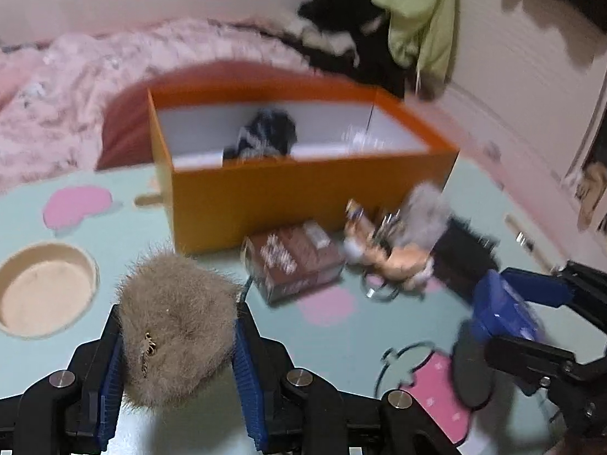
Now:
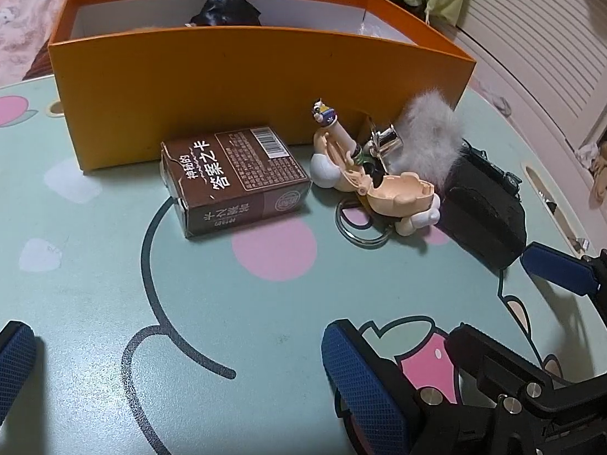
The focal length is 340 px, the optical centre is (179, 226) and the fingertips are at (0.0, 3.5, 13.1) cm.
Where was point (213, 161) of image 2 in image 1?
[283, 252]
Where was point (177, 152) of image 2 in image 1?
[258, 247]
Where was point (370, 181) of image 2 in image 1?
[383, 255]
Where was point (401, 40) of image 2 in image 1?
[402, 144]
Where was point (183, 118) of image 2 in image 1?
[255, 217]
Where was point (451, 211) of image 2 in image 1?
[441, 266]
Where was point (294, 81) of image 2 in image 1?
[332, 187]
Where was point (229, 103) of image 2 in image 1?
[290, 209]
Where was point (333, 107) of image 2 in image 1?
[358, 205]
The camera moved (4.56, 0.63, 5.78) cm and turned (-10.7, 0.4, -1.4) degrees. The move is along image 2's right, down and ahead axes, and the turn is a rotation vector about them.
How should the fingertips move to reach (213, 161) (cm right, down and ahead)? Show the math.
Match in image 1: (283, 252)
Lens distortion: small
Without the rotation = (283, 252) rotated by (10.7, -0.4, 1.4) degrees = (281, 191)
Parallax in x = 281 - 213 = 68 px
Pixels from centre = 281 - 179 = 102 px
Depth = (focal length * move right - pixels from centre * move ahead) / parallax = (340 * 4.56 - 102 * 5.78) / 68 = (1550.4 - 589.56) / 68 = 960.84 / 68 = 14.1 cm
Right of the camera = (x - centre x) * depth / focal length = (213 - 179) * 14.1 / 340 = 1.4 cm
Down from the camera = (y - centre y) * depth / focal length = (161 - 226) * 14.1 / 340 = -2.7 cm
From the fingertips = (right, down, depth) - fingertips = (1.4, -2.7, 14.1) - (0.0, 3.5, 13.1) = (1.4, -6.2, 1.0) cm
Would the fingertips close on that exact spot? no
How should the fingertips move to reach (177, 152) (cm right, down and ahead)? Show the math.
Match in image 1: (258, 247)
Lens distortion: small
Without the rotation = (258, 247) rotated by (10.7, -0.4, 1.4) degrees = (256, 185)
Parallax in x = 256 - 177 = 79 px
Pixels from centre = 256 - 179 = 77 px
Depth = (focal length * move right - pixels from centre * move ahead) / parallax = (340 * 4.56 - 77 * 5.78) / 79 = (1550.4 - 445.06) / 79 = 1105.34 / 79 = 14.0 cm
Right of the camera = (x - centre x) * depth / focal length = (177 - 179) * 14.0 / 340 = -0.1 cm
Down from the camera = (y - centre y) * depth / focal length = (152 - 226) * 14.0 / 340 = -3.0 cm
From the fingertips = (right, down, depth) - fingertips = (-0.1, -3.0, 14.0) - (0.0, 3.5, 13.1) = (-0.1, -6.5, 0.9) cm
Would the fingertips close on that exact spot? no
